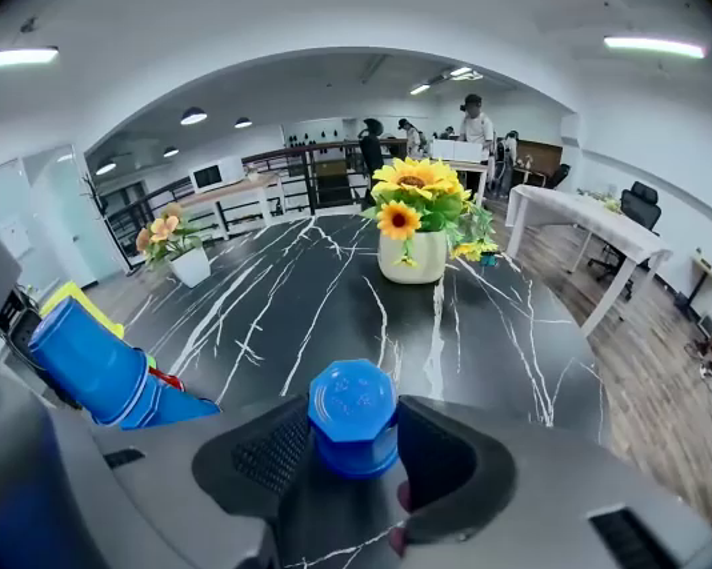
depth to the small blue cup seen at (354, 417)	86 mm.
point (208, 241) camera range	2347 mm.
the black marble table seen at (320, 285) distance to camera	311 mm.
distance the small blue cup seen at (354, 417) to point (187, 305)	367 mm.
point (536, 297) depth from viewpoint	254 mm.
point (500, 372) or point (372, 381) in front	Point (372, 381).
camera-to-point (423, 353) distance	203 mm.
